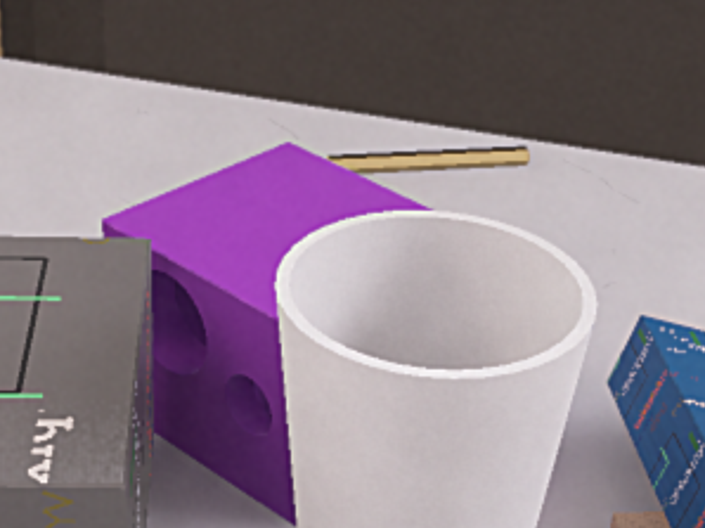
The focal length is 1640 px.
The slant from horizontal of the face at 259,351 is 90°.
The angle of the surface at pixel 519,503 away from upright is 6°.
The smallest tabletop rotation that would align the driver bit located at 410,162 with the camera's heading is 77°.
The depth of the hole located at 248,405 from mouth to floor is 0.4 inches.
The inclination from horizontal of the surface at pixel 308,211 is 0°.
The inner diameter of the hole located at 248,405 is 0.7 inches.
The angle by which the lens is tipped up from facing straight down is 60°.
